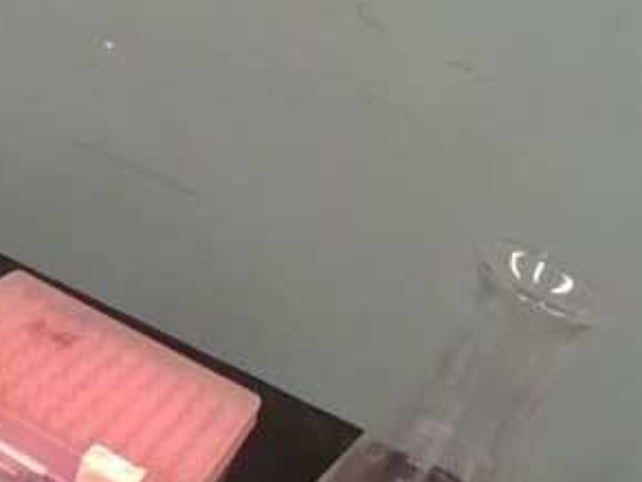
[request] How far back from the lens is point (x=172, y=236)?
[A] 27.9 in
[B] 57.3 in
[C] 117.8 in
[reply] A
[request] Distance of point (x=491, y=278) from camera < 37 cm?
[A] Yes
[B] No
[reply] A
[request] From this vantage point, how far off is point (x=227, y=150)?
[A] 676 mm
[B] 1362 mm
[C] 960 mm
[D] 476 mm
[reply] A
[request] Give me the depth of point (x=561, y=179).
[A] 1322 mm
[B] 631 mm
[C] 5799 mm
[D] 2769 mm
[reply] B
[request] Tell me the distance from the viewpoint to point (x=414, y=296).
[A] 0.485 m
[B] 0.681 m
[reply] B
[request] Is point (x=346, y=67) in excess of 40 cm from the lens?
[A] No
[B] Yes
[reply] B
